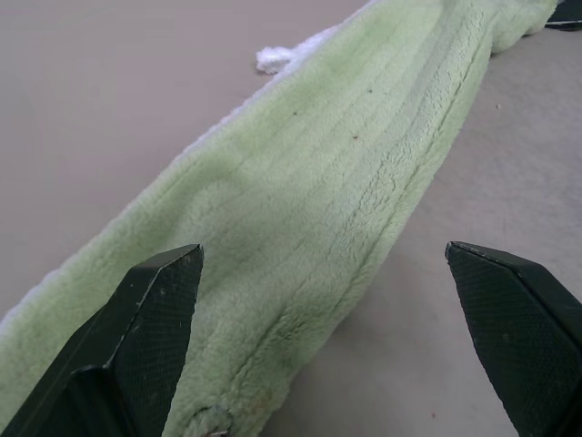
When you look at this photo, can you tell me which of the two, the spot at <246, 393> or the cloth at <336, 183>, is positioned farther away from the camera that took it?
The cloth at <336, 183> is more distant.

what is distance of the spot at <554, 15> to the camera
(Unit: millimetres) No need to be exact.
Approximately 245 mm.

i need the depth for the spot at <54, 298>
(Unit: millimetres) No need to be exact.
About 104 mm.

